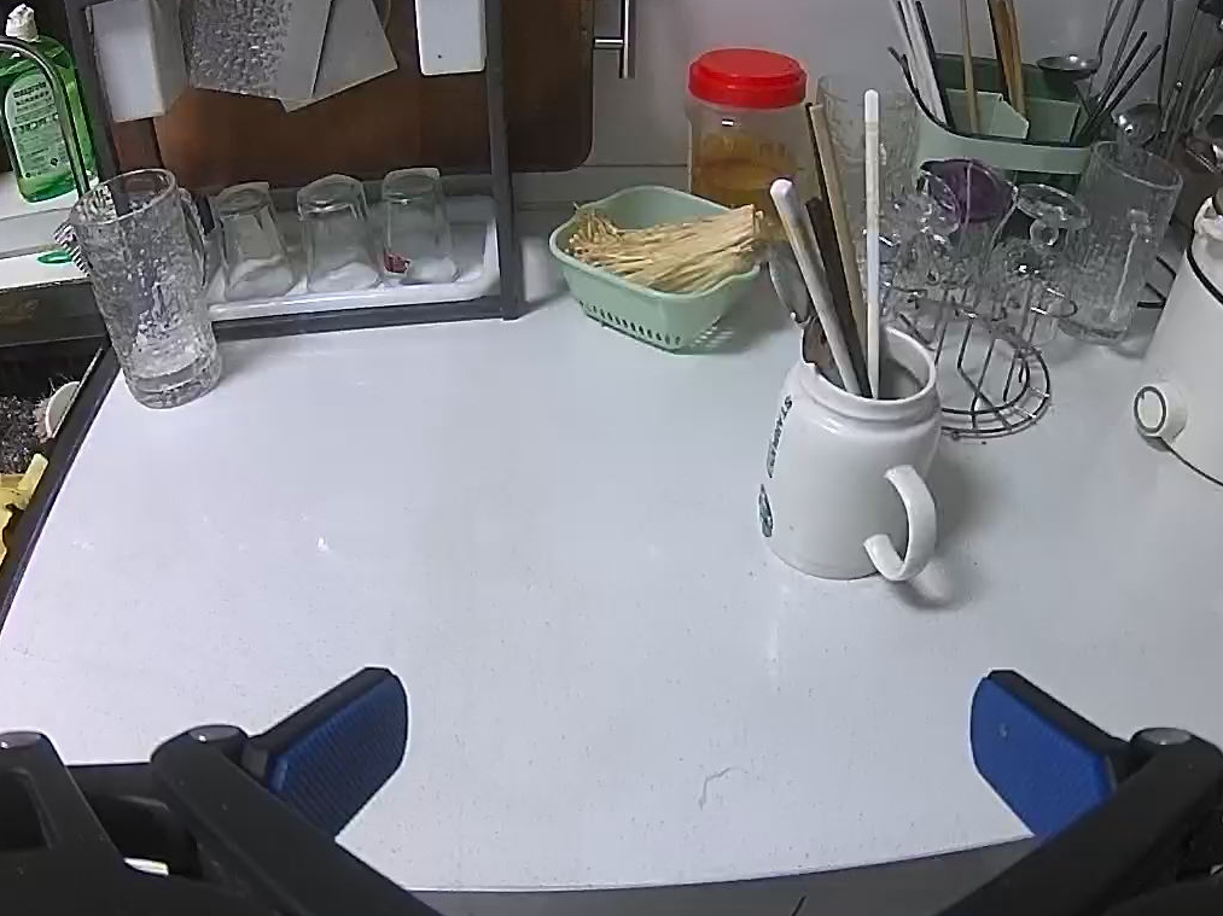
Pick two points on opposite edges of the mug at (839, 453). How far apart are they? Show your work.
Physical size ≈ 8.9 cm
Edge pixels: (767, 451), (934, 456)
Size in pixels = √((934 − 767)² + (456 − 451)²) = 167 px
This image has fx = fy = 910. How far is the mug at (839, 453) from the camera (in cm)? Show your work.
Depth = focal length × physical size ÷ size in pixels = 910 × 8.9 ÷ 167 = 48.5 cm
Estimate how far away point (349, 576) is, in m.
0.488
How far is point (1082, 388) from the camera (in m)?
0.663
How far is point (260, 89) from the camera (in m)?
0.525
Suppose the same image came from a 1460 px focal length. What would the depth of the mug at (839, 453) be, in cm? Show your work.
Depth = focal length × physical size ÷ size in pixels = 1460 × 8.9 ÷ 167 = 77.8 cm
